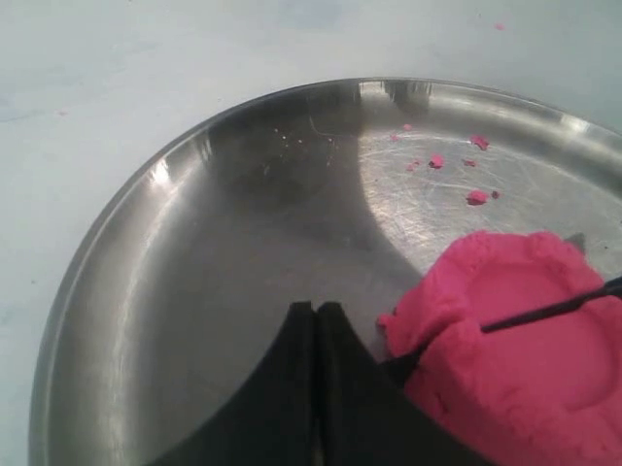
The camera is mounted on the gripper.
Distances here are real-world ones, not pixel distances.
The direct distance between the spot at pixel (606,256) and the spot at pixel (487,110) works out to 8.6 cm.
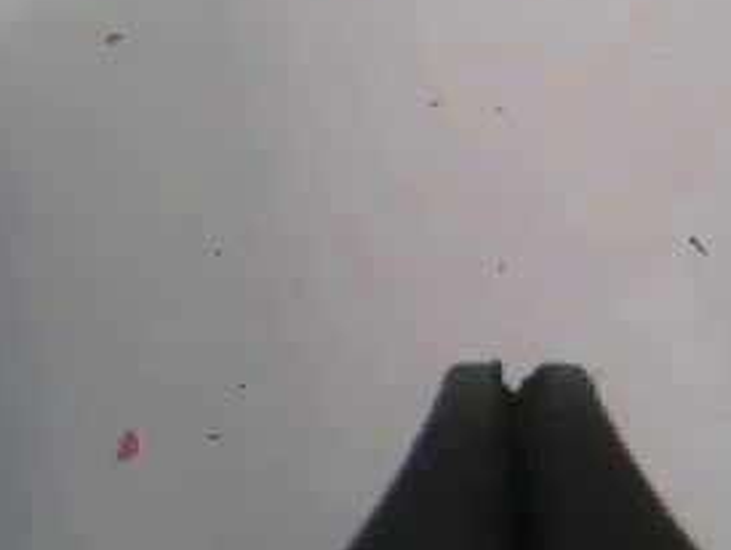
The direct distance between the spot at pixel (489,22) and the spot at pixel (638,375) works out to 13.7 cm.
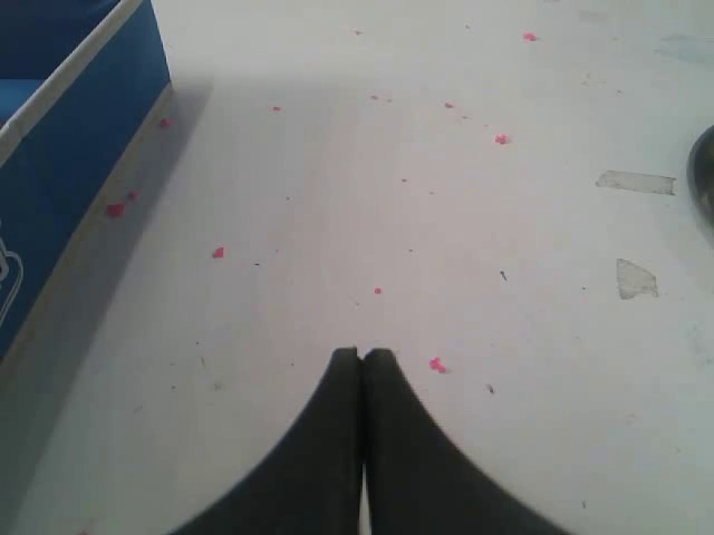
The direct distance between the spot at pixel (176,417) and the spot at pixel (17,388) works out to 7.8 cm.
